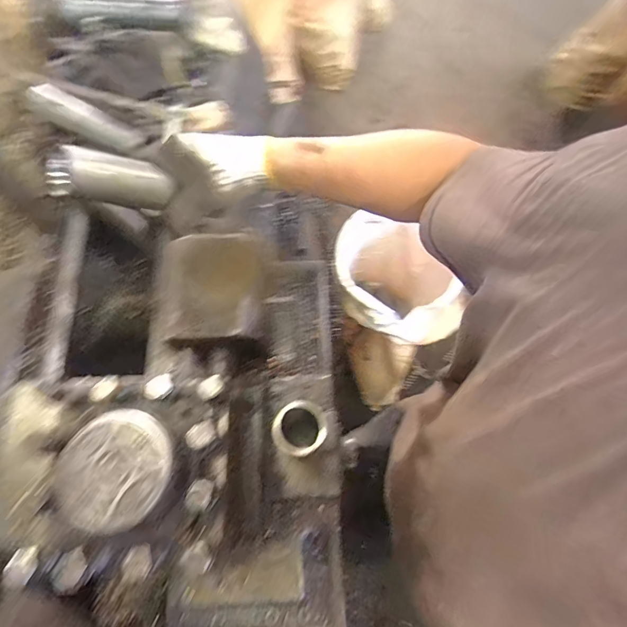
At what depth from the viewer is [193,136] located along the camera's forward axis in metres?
0.403

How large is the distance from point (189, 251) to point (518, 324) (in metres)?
0.377

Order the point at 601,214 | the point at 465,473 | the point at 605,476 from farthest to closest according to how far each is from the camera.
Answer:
the point at 465,473, the point at 601,214, the point at 605,476

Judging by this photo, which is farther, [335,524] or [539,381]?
[335,524]

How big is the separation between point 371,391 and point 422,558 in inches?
38.51

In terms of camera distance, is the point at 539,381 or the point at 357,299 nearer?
the point at 539,381

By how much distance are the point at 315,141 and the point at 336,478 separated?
1.260 ft

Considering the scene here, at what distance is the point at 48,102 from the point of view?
635 mm

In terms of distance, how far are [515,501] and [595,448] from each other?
65mm

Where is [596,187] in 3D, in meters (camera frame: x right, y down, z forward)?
(0.157, -0.070, 0.233)

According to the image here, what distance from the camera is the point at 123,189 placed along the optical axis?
38.7 cm

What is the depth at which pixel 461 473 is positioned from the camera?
301mm

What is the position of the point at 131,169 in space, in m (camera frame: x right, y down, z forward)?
(-0.166, -0.131, 0.381)

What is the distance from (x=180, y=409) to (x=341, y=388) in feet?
3.652

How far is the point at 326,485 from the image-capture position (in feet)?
1.670

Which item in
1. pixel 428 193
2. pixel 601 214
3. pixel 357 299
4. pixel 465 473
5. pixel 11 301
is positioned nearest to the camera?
pixel 601 214

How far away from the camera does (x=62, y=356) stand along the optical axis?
0.605 m

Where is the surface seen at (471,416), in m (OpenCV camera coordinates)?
(0.111, 0.073, 0.295)

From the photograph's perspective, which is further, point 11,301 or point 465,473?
point 11,301

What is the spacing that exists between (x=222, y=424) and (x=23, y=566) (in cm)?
16.8

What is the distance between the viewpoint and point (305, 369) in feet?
1.851

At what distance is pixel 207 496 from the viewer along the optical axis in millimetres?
316

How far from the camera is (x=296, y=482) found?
506mm
